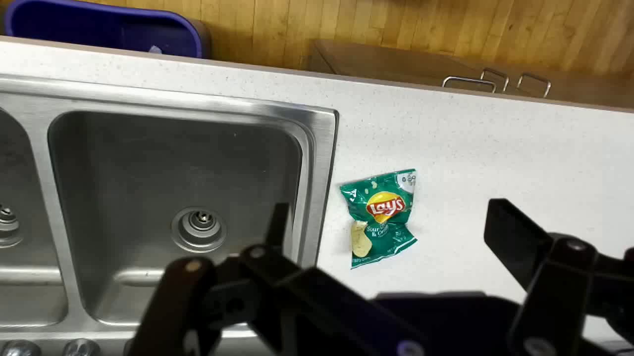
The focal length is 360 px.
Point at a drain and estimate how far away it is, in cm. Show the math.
Pixel: (199, 229)
Edges: (172, 229), (226, 229)
Apparent span = 226 - 172 = 54 px
Actual span: about 10.9 cm
Distance from the camera = focal length * actual span / apparent span = 360 * 10.9 / 54 = 72.7 cm
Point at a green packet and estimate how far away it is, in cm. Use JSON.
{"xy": [379, 196], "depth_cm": 57.0}
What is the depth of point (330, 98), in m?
0.520
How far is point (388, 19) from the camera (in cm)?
127.7
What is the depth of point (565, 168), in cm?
62.6
